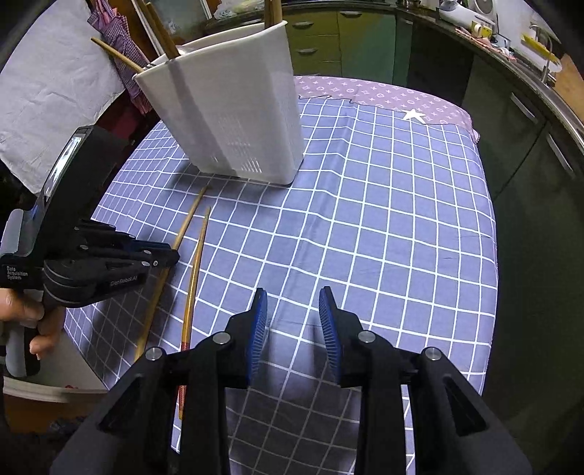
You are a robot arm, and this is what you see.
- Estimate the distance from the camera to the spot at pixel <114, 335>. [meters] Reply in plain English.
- Measured from the camera, the spot at pixel <114, 335> is 0.193 meters away.
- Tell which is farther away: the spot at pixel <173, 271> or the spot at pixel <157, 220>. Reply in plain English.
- Between the spot at pixel <173, 271> and the spot at pixel <157, 220>, the object deeper in the scene is the spot at pixel <157, 220>.
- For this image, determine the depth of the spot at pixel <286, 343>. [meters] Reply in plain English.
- Measured from the camera, the spot at pixel <286, 343> is 0.170 meters away.
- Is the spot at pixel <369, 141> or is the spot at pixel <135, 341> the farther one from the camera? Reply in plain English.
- Ranking the spot at pixel <369, 141> and the spot at pixel <135, 341> by depth, the farther comes out as the spot at pixel <369, 141>.
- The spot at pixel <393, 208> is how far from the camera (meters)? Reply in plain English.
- From where the picture was taken, the spot at pixel <393, 208> is about 0.204 meters away.
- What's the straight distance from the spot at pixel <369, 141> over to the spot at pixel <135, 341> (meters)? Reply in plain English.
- The actual distance between the spot at pixel <369, 141> and the spot at pixel <135, 341> is close to 0.361 meters.
